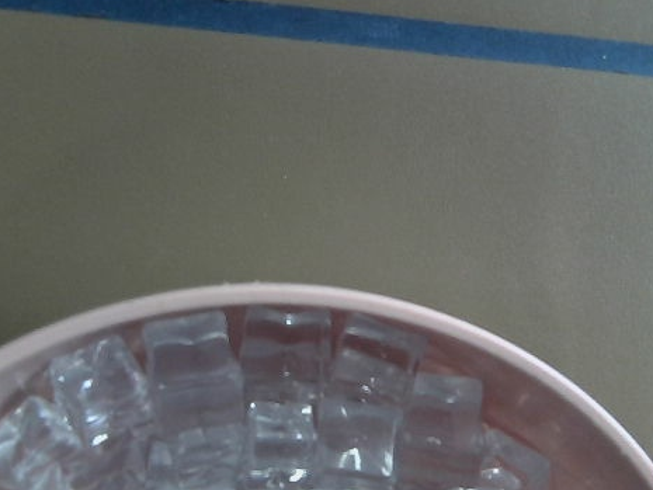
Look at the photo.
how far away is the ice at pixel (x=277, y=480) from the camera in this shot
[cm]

Approx. 17.1cm.

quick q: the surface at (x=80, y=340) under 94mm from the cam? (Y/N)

N.

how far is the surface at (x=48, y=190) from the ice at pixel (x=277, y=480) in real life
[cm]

Approx. 11.6cm.

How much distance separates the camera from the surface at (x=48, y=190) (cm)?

Approx. 20.9cm.

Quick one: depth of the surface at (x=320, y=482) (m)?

Approx. 0.172m.

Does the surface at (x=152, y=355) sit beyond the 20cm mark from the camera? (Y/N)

N.

